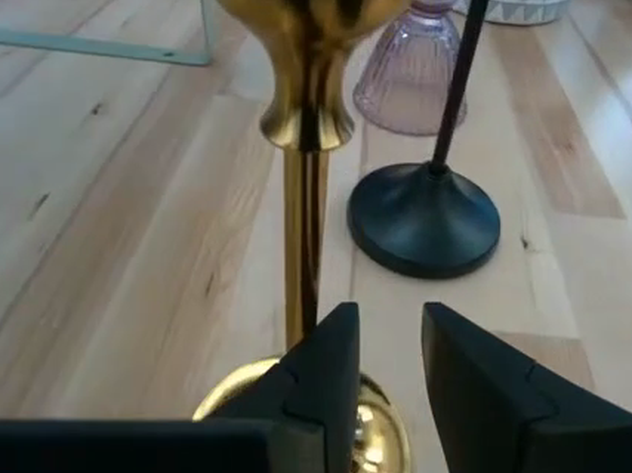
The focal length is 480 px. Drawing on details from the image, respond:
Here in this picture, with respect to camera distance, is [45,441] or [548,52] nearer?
[45,441]

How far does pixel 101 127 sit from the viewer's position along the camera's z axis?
0.861ft

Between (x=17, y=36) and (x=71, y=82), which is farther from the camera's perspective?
(x=17, y=36)

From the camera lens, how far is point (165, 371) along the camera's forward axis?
0.163 m

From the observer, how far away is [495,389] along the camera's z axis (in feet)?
0.212

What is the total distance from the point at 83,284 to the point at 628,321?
215 millimetres

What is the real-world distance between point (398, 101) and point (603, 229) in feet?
0.420

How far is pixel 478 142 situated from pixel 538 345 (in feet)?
0.440

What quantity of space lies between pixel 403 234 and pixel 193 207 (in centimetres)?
9.5

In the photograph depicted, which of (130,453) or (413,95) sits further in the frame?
(413,95)

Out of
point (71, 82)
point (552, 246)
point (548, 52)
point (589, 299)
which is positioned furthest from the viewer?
point (548, 52)

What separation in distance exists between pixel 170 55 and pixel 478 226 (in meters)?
0.237

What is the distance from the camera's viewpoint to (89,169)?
238mm

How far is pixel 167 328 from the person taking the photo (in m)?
0.175

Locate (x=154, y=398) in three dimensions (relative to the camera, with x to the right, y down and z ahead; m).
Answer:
(-0.051, 0.052, 0.156)

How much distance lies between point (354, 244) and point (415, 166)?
0.170 ft

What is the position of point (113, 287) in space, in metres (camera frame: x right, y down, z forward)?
(-0.077, 0.020, 0.188)

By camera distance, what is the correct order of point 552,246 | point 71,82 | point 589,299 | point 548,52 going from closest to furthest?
point 589,299 < point 552,246 < point 71,82 < point 548,52

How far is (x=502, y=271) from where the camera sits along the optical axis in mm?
200

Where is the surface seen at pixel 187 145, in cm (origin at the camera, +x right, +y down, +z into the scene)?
(-6.6, -4.7, 25.5)

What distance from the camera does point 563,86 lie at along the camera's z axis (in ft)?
1.058

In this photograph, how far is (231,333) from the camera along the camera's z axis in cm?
17.5

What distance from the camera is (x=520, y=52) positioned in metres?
0.358
